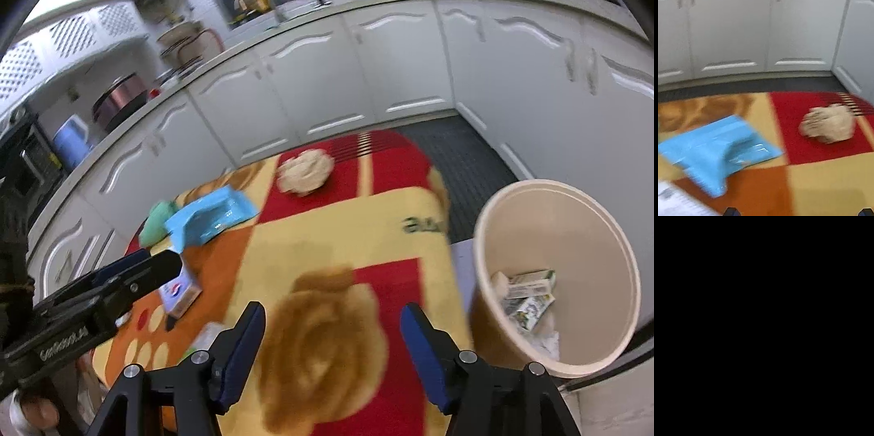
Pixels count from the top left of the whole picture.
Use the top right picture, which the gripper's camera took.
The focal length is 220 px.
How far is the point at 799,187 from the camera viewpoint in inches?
8.68

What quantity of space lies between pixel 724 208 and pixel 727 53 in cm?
120.3

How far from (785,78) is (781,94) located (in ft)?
3.705

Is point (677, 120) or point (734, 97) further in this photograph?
point (734, 97)

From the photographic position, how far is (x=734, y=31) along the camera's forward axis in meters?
1.227

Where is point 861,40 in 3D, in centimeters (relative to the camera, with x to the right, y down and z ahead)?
(50.6, -40.3, 112.5)

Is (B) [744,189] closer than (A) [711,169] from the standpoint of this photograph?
No

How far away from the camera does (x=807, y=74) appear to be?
4.916ft

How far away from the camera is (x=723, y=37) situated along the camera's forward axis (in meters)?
1.237

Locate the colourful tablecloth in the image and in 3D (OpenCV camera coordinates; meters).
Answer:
(820, 176), at (0.060, 0.075, 0.233)

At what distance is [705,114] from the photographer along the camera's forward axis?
321 millimetres

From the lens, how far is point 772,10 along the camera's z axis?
1.192 metres

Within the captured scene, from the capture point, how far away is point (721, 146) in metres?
0.203

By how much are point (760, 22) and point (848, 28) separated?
0.517m

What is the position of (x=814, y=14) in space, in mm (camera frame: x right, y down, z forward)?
(263, -576, 1240)

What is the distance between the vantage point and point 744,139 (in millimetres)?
226

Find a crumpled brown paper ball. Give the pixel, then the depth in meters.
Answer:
(829,124), 0.259 meters

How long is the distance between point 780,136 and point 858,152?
0.104 metres

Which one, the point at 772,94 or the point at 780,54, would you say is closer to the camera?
the point at 772,94

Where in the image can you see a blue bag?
(721, 149)
